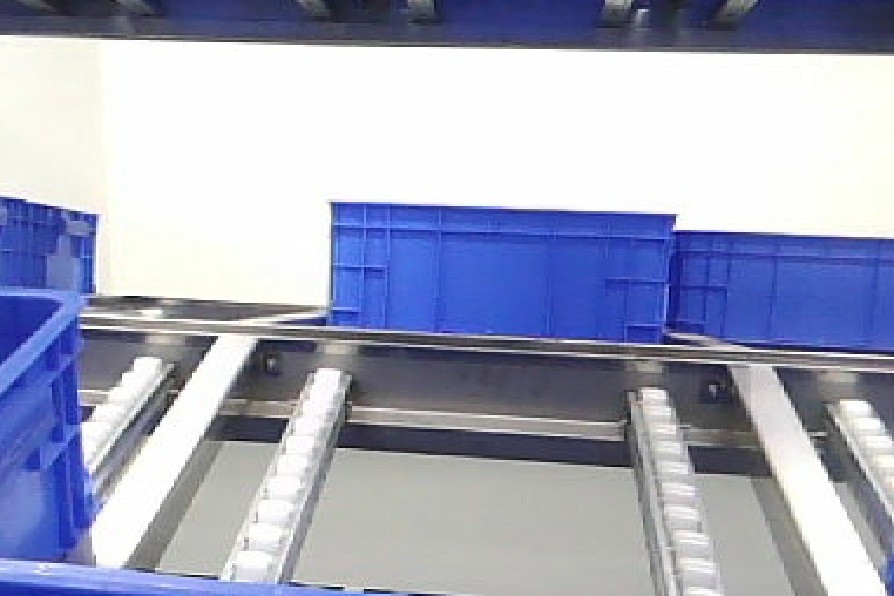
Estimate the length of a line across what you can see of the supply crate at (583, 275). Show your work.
Actual size ~ 39.5 cm
Edges: (331, 265), (668, 278)
Apparent size = sqrt((668 - 331)**2 + (278 - 265)**2) = 337 px
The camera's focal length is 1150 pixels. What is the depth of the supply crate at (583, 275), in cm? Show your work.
Depth = focal length * actual size / apparent size = 1150 * 39.5 / 337 = 134.8 cm
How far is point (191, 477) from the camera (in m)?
0.864
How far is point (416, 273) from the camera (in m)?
1.355
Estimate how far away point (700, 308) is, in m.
1.597
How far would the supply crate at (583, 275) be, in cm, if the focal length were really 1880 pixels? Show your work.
Depth = focal length * actual size / apparent size = 1880 * 39.5 / 337 = 220.4 cm
